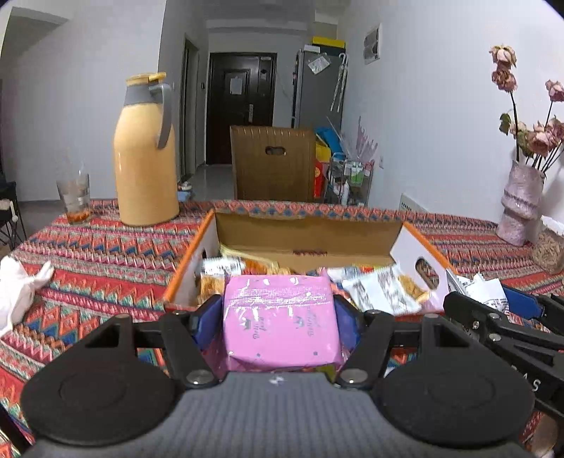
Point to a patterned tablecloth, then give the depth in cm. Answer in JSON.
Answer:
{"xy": [99, 254], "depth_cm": 37.8}

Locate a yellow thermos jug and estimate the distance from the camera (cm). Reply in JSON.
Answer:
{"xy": [146, 155], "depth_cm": 43.9}

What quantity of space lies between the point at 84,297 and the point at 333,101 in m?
3.016

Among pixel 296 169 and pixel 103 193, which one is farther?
pixel 103 193

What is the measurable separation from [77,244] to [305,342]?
1.586 ft

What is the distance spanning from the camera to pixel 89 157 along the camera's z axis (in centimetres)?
229.3

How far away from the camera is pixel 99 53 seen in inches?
70.34

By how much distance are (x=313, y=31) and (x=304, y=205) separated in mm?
3583

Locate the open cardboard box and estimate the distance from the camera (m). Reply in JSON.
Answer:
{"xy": [307, 233], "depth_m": 0.420}

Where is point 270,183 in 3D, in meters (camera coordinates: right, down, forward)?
(-0.031, -0.225, 1.130)

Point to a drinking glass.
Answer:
[75, 197]

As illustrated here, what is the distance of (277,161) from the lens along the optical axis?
111.4cm

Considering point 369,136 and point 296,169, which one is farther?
point 369,136

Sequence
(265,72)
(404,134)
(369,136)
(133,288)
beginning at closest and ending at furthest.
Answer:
1. (133,288)
2. (404,134)
3. (369,136)
4. (265,72)

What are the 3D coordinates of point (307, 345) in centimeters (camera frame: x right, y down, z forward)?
(1.4, 5.2, 11.7)

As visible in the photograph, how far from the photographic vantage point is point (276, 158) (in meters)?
1.111

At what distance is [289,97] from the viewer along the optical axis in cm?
415.4

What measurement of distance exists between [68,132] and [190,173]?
1960 millimetres

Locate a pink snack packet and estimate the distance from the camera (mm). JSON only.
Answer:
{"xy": [280, 322], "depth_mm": 125}

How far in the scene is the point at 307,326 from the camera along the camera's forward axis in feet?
0.405

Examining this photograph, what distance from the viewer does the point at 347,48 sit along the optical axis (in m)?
2.375

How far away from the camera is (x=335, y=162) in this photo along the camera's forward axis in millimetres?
2118
